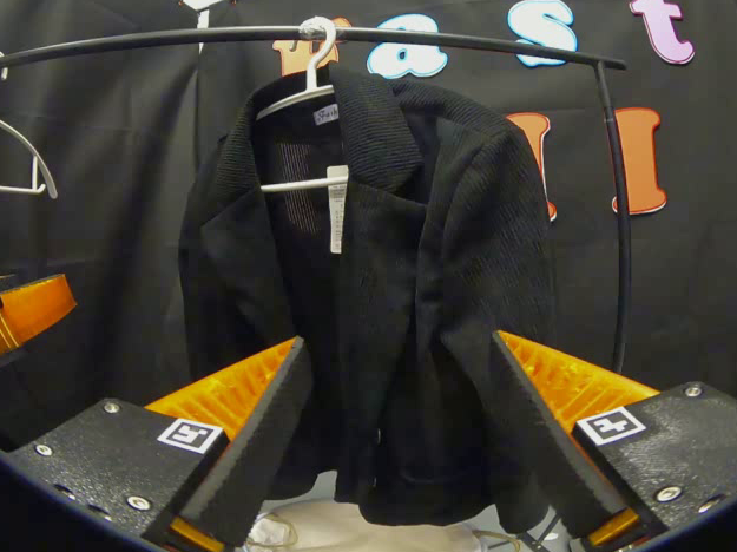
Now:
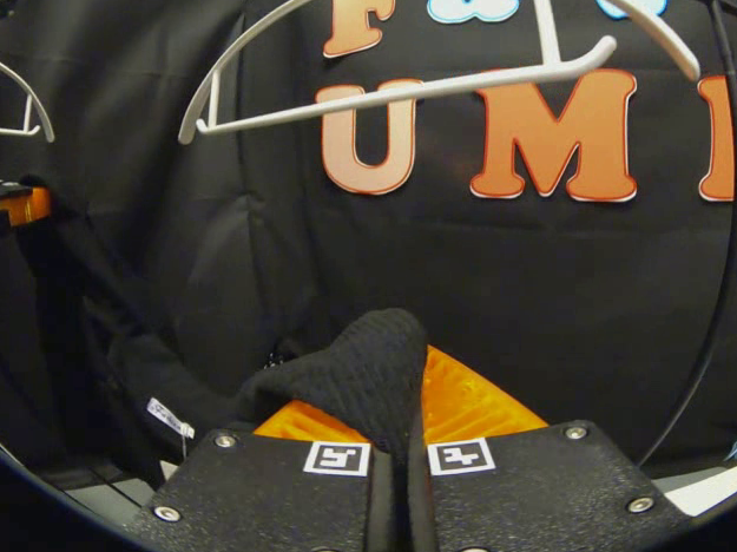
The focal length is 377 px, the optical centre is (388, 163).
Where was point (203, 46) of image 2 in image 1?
[162, 104]
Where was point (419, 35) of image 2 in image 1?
[362, 91]
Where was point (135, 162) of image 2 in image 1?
[110, 212]
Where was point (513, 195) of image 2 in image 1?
hidden
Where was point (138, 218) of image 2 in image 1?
[117, 265]
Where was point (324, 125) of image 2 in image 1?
hidden
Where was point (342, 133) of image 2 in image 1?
hidden
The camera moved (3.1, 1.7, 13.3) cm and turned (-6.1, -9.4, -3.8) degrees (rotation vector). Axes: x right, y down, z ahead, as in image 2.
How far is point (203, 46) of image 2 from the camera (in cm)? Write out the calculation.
Match in image 1: (162, 104)
Lens distortion: too large to triangulate
Estimated depth ~ 101.9 cm
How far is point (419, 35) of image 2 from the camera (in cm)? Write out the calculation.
Match in image 1: (362, 91)
Lens distortion: too large to triangulate
Estimated depth ~ 91.0 cm
